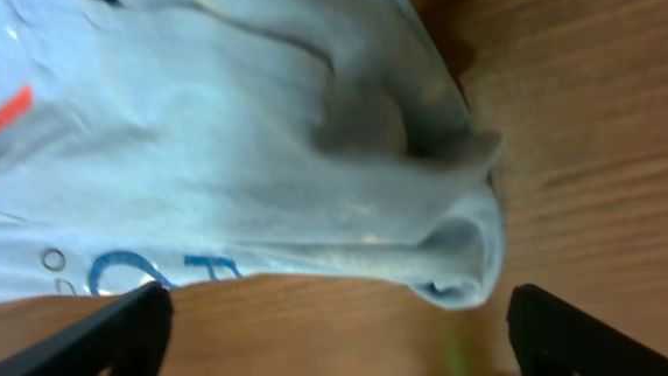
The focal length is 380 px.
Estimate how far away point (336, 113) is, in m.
0.130
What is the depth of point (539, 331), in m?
0.081
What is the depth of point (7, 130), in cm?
16.0
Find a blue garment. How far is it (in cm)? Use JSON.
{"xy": [238, 78], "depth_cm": 12.8}
